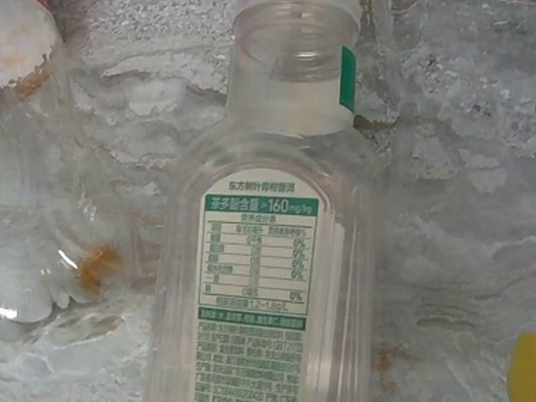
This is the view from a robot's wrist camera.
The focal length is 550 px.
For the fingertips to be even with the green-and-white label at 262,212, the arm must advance 2 inches.
